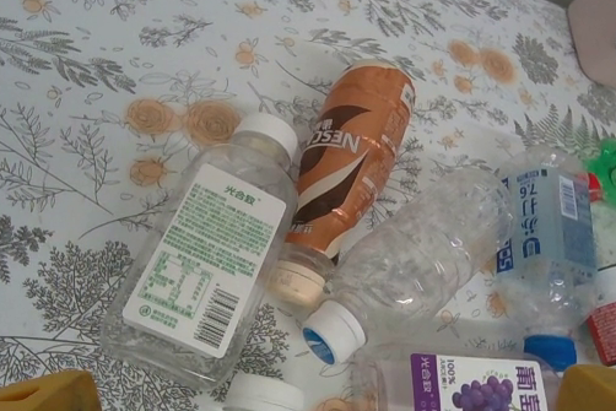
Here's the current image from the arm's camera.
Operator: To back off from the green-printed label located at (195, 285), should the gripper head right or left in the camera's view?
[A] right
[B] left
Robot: [A]
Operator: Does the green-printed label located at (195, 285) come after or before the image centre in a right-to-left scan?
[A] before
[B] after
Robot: [B]
